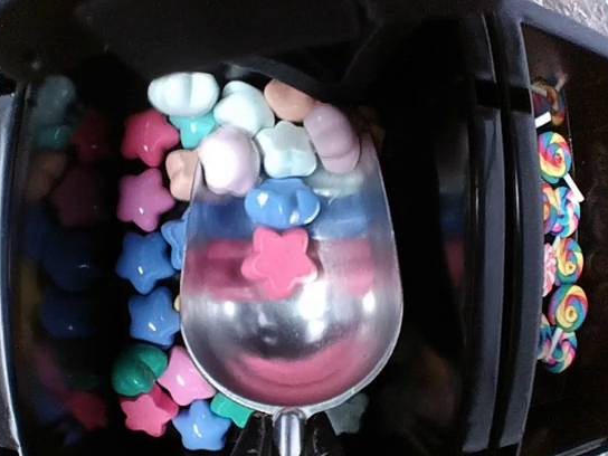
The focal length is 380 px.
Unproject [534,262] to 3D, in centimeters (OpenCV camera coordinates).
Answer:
(5.4, 0.8, 7.9)

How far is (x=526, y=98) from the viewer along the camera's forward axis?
0.08 m

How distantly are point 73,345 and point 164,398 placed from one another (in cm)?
4.5

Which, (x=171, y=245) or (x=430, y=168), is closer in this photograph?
(x=430, y=168)

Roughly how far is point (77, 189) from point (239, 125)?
0.186ft

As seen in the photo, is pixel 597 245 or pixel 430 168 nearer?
pixel 430 168

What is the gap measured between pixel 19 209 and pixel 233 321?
0.208 ft

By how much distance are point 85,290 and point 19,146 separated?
5.3 cm

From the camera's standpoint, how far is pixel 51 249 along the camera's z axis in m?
0.09

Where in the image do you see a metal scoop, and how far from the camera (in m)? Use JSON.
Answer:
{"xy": [287, 304], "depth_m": 0.109}

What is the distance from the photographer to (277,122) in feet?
0.42

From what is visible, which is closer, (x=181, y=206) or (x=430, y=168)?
(x=430, y=168)

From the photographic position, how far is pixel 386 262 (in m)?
0.11

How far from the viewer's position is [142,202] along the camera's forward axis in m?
0.13

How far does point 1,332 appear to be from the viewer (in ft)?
0.20

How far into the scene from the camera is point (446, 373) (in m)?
0.09

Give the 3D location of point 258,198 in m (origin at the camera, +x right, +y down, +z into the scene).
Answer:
(-0.014, -0.009, 0.119)

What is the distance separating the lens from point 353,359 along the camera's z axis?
0.311 feet

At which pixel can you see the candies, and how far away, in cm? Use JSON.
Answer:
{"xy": [149, 264], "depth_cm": 12.4}
